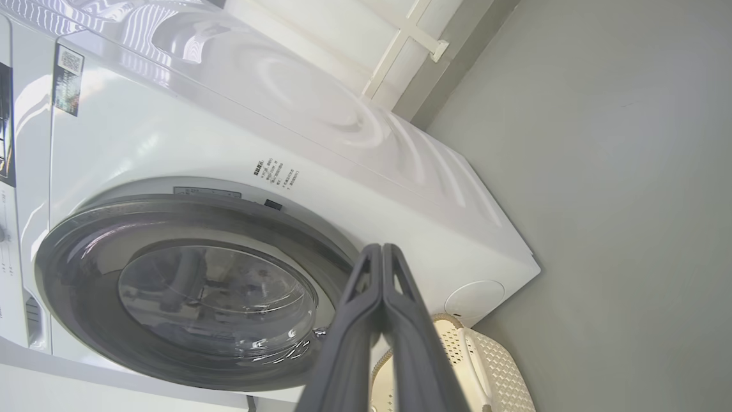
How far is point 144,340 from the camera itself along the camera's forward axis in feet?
1.658

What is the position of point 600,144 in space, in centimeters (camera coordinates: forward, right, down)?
(50.9, 39.5, -10.4)

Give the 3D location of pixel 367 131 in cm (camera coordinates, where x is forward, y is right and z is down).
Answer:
(51.1, 0.1, -12.1)

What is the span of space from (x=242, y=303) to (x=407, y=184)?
326 mm

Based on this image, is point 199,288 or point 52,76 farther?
point 199,288

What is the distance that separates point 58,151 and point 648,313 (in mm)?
698

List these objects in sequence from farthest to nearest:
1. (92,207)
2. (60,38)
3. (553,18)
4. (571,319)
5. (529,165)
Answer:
(553,18) → (529,165) → (571,319) → (92,207) → (60,38)

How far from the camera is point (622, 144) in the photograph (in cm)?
47.5

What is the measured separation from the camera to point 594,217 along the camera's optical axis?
470mm

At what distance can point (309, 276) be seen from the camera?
40.8 cm

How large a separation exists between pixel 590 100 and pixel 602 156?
0.436ft

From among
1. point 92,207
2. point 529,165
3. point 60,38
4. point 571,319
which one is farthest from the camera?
point 529,165

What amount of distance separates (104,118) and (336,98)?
33.1cm

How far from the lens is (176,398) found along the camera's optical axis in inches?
59.33

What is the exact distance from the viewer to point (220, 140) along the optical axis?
326 mm

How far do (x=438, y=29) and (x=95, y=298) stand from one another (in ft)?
3.761

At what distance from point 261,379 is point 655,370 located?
585 mm

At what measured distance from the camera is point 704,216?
34.8 cm

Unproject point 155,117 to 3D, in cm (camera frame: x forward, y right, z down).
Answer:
(30.7, -21.1, -8.9)

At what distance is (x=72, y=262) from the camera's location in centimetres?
36.2

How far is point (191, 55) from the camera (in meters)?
0.369

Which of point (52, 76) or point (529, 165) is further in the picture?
point (529, 165)

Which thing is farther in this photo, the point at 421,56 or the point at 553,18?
the point at 421,56
